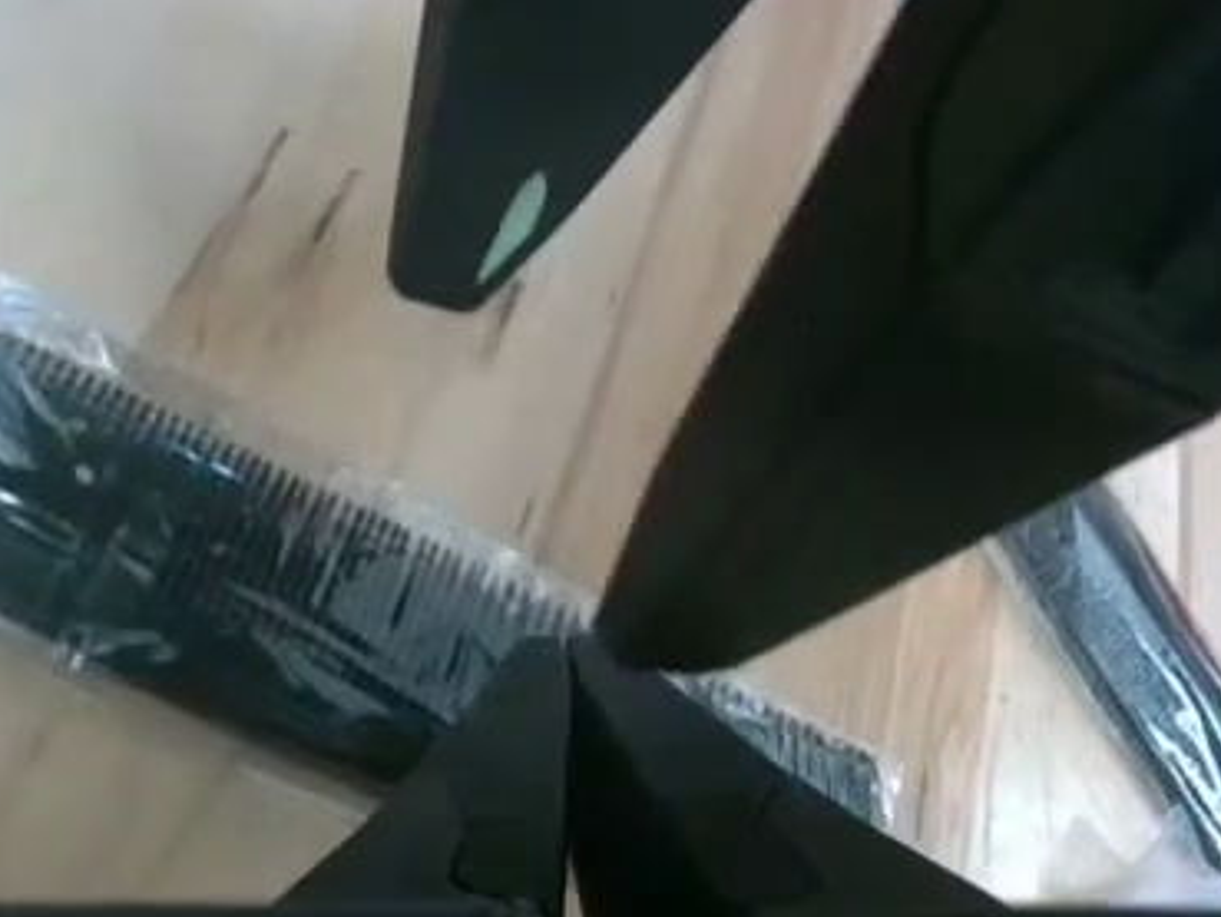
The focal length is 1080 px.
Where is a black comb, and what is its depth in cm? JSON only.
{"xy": [322, 620], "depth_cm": 11.8}
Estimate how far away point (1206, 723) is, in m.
0.184
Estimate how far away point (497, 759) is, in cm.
7.5
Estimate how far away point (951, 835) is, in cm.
14.9
